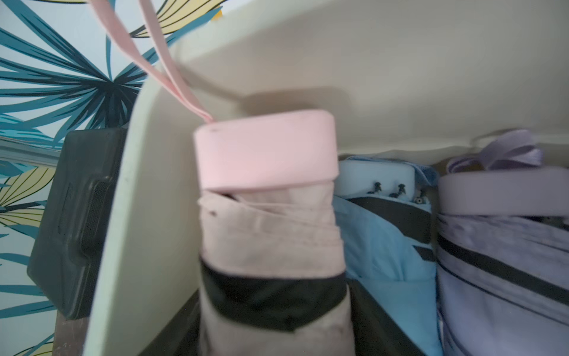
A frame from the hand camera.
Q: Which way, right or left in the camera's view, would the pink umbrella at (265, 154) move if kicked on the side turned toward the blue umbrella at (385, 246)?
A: left
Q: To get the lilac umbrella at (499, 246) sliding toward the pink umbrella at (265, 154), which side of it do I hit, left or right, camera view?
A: right
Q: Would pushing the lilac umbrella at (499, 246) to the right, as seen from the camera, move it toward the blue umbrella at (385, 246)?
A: no
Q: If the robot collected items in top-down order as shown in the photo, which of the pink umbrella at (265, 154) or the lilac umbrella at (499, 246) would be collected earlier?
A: the pink umbrella
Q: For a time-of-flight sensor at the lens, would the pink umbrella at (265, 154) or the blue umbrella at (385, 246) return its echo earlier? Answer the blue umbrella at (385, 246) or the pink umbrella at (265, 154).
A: the pink umbrella
